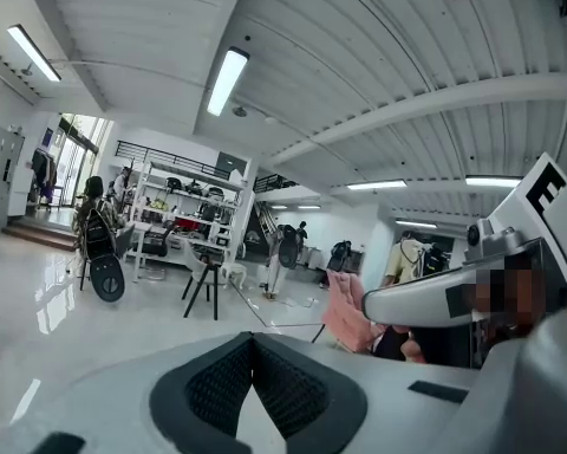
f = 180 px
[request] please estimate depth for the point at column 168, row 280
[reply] About 7.4 feet
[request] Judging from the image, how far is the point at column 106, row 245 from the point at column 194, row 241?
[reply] About 5.9 feet
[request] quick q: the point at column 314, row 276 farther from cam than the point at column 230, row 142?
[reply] Yes
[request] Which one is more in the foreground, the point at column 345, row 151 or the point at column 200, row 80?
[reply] The point at column 200, row 80
